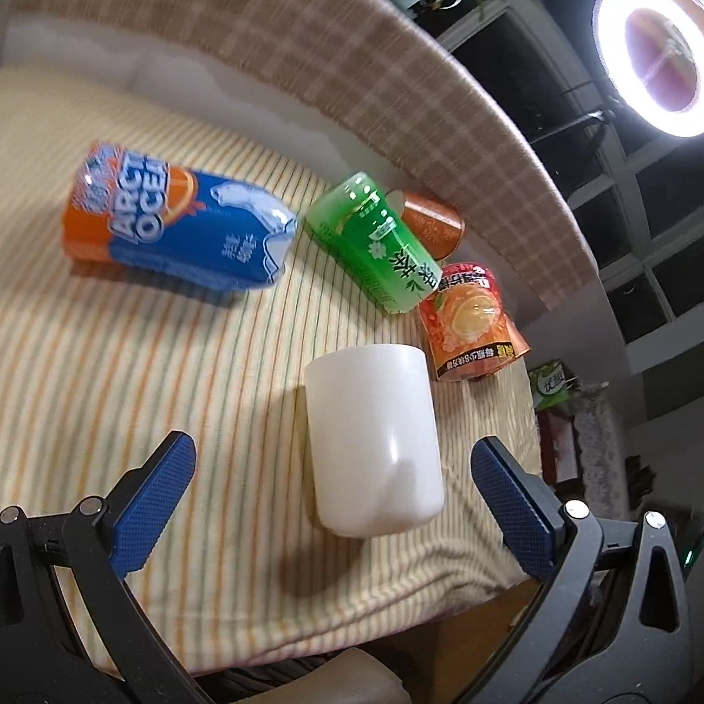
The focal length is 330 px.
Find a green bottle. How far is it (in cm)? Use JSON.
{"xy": [351, 218], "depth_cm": 23.6}
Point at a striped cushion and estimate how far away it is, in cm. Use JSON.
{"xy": [83, 348], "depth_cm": 13.2}
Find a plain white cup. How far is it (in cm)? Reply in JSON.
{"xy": [372, 429], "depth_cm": 14.9}
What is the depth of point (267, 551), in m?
0.149
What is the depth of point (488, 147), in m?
0.279
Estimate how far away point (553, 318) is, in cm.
56.0
